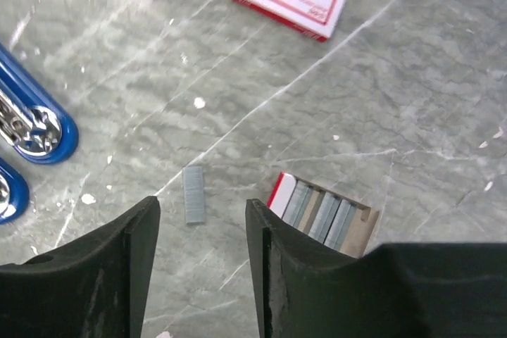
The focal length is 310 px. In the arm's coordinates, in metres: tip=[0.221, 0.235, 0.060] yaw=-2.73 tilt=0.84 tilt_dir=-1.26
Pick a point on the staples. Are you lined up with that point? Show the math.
Staples: pixel (193, 195)
Spot straight below the gripper: (197, 194)
Error right in the image ≈ -0.002 m
Error up in the image ≈ 0.000 m
Image right, in the arm's axes = (cos(yaw), sin(yaw)) = (cos(-2.73), sin(-2.73)) = (-0.916, -0.400)
Image up, in the arm's axes = (-sin(yaw), cos(yaw)) = (0.400, -0.916)
Move = error right × image right + error up × image up = -0.002 × (-0.916, -0.400) + 0.000 × (0.400, -0.916) = (0.002, 0.001) m
Target = tip + move = (0.221, 0.235) + (0.002, 0.001) = (0.223, 0.236) m
Length of the move = √(0.002² + 0.001²) = 0.002 m
Lined up (within 0.02 m)? 0.002 < 0.02, so yes
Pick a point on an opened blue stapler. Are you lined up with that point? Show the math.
Opened blue stapler: pixel (1, 105)
Spot straight below the gripper: (197, 194)
Error right in the image ≈ -0.107 m
Error up in the image ≈ 0.052 m
Image right, in the arm's axes = (cos(yaw), sin(yaw)) = (cos(-2.73), sin(-2.73)) = (-0.916, -0.400)
Image up, in the arm's axes = (-sin(yaw), cos(yaw)) = (0.400, -0.916)
Move = error right × image right + error up × image up = -0.107 × (-0.916, -0.400) + 0.052 × (0.400, -0.916) = (0.119, -0.005) m
Target = tip + move = (0.221, 0.235) + (0.119, -0.005) = (0.340, 0.230) m
Length of the move = √(0.119² + (-0.005)²) = 0.119 m
Lined up (within 0.02 m)? 0.119 ≥ 0.02, so no
